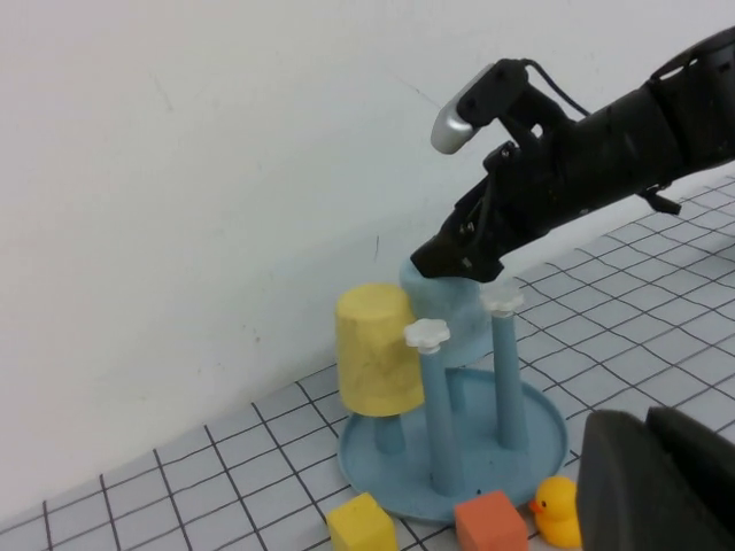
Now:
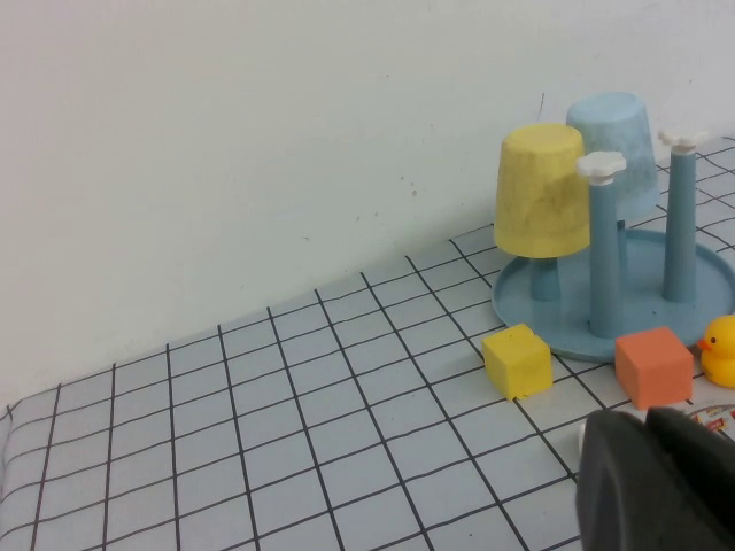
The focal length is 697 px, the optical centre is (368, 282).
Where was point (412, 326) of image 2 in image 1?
[258, 491]
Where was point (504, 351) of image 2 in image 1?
[348, 530]
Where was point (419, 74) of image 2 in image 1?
[255, 228]
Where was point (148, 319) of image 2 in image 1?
out of view
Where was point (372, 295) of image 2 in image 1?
[216, 454]
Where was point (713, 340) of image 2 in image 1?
[544, 504]
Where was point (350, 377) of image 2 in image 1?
out of view
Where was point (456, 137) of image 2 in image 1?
[297, 283]
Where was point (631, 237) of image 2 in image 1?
[466, 375]
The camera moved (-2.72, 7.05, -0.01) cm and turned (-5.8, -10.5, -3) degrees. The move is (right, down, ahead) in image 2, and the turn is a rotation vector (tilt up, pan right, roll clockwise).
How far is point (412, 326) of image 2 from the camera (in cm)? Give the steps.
In image 1: (258, 491)
Lens distortion: small
With the camera's turn undone = (258, 491) rotated by (5.8, 10.5, 3) degrees = (379, 411)
Parallax in y = 411 − 326 = 85 px
Pixels from centre = 411 − 282 = 129 px
Depth = (focal length × move down − pixels from centre × move ahead) ÷ parallax = (697 × 7.05 − 129 × (-0.01)) ÷ 85 = (4913.85 − (-1.29)) ÷ 85 = 4915.14 ÷ 85 = 57.8 cm
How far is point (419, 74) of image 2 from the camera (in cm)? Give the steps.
In image 1: (255, 228)
Lens distortion: small
With the camera's turn undone = (255, 228) rotated by (5.8, 10.5, 3) degrees = (388, 155)
Parallax in y = 155 − 74 = 81 px
Pixels from centre = 155 − 282 = -127 px
Depth = (focal length × move down − pixels from centre × move ahead) ÷ parallax = (697 × 7.05 − (-127) × (-0.01)) ÷ 81 = (4913.85 − 1.27) ÷ 81 = 4912.58 ÷ 81 = 60.6 cm
